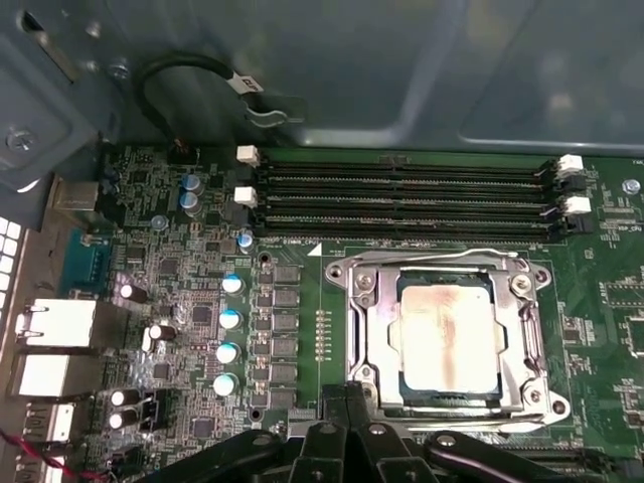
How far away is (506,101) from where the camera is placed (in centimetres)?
16.3

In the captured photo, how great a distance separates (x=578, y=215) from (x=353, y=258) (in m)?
0.100

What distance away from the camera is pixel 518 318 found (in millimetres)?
170

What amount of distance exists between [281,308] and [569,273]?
133mm

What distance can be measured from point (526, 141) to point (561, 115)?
0.071 ft

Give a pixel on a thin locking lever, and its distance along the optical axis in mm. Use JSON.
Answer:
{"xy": [442, 257], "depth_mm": 175}

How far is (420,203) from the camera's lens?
0.188 metres

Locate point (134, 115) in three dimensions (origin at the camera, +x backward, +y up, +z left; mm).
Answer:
(-168, 55, 79)

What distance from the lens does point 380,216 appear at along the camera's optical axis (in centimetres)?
18.7

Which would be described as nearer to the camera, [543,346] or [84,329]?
[84,329]

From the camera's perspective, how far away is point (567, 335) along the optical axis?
0.175m

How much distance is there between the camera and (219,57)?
14.5 centimetres

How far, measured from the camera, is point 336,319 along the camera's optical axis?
0.571 feet

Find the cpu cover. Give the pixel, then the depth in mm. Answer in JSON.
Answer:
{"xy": [375, 342], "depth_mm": 166}

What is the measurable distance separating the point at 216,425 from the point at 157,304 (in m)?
0.057

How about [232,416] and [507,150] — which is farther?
[507,150]

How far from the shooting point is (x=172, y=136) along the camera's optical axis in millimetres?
177

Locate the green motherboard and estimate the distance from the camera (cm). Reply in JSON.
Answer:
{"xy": [302, 332], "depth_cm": 17.2}

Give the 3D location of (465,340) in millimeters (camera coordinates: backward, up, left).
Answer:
(-165, -39, -60)

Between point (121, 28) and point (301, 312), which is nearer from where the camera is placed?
point (121, 28)
